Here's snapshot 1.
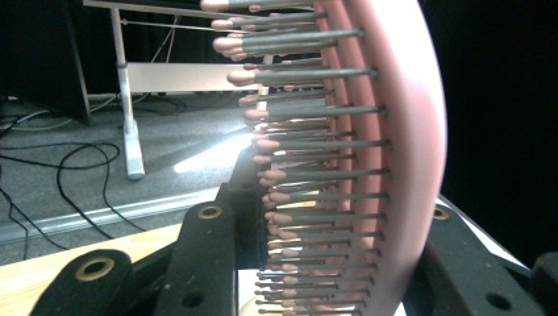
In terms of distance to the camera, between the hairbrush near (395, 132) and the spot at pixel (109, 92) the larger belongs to the spot at pixel (109, 92).
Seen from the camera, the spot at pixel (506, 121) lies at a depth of 0.880 meters.
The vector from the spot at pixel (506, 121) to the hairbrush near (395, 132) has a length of 1.075 meters.
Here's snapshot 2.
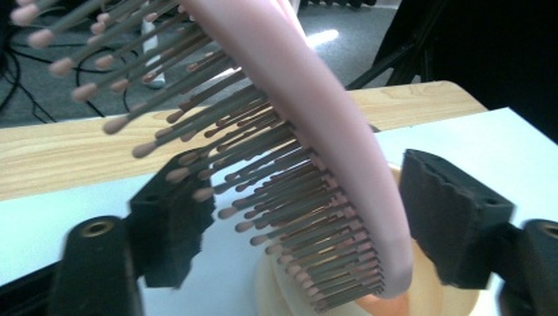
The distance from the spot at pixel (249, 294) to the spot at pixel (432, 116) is 0.355 meters.
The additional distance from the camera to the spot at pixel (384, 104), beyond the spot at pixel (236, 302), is 0.216 meters.
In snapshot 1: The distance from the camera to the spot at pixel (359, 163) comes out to 0.064 meters.
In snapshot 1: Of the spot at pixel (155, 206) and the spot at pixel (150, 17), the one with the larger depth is the spot at pixel (150, 17).
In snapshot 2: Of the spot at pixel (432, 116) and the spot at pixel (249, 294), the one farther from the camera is the spot at pixel (432, 116).
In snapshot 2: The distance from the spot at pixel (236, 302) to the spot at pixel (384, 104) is 0.327 meters.
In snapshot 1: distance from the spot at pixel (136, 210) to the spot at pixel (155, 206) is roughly 0.076 meters
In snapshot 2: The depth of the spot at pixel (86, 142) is 0.268 meters.
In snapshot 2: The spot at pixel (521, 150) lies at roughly 0.360 meters from the camera.
